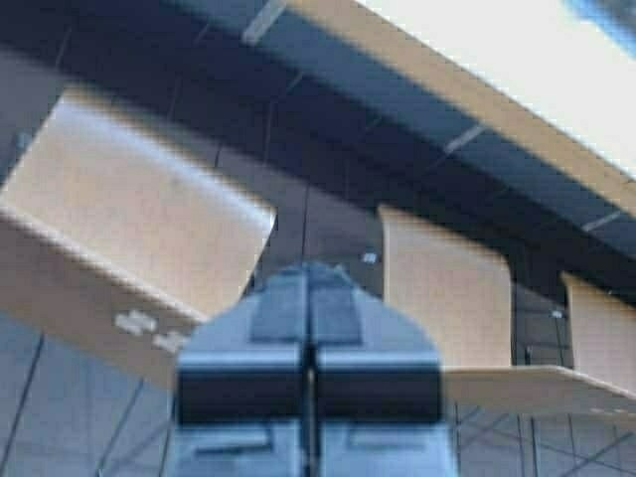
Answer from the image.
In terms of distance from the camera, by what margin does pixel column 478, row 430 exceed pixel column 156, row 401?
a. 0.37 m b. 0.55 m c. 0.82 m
b
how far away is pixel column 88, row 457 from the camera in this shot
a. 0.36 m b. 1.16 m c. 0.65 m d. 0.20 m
b
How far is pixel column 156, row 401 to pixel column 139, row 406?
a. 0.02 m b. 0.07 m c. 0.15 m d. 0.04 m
d
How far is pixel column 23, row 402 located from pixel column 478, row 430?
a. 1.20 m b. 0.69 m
a
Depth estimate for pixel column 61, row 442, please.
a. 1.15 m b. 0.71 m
a
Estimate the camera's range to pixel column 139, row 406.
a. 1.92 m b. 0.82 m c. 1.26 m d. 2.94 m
c
